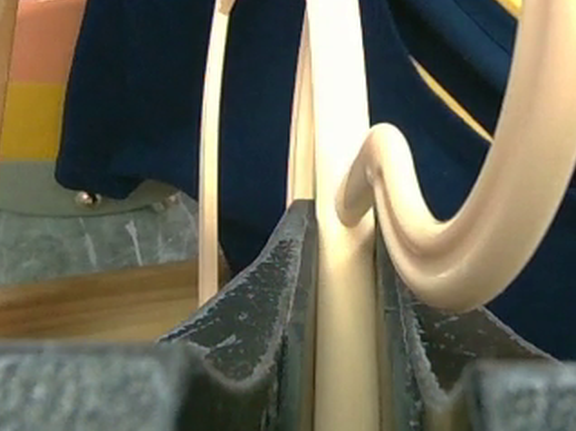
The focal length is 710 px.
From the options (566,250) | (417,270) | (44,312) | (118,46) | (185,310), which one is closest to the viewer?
(417,270)

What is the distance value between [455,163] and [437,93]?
0.109ft

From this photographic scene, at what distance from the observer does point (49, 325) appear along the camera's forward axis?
0.573m

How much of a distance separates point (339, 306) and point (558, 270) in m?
0.182

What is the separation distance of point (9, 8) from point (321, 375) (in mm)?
125

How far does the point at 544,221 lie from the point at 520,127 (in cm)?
1.0

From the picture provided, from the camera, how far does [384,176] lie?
0.102m

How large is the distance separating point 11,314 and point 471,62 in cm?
40.1

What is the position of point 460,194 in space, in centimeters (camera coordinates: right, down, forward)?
(7.6, -0.9, 30.8)

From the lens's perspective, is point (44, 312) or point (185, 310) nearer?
point (44, 312)

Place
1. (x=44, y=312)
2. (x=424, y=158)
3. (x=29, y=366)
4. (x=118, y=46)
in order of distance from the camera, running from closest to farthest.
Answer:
(x=29, y=366), (x=424, y=158), (x=118, y=46), (x=44, y=312)

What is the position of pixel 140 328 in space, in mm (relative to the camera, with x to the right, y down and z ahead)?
(-118, 90, 605)

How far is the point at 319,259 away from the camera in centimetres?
12.7

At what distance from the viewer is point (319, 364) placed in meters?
0.115

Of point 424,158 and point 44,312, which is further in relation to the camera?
point 44,312

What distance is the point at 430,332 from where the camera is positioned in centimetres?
9.8

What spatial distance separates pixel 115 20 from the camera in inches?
16.76

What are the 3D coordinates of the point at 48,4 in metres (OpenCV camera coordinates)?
(-0.151, -0.134, 0.451)

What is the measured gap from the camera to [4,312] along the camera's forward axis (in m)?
0.543

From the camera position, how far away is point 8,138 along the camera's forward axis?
529 millimetres

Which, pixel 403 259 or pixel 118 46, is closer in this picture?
pixel 403 259

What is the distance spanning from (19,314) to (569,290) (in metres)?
0.416

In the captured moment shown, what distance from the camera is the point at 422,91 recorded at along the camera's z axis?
1.019 ft
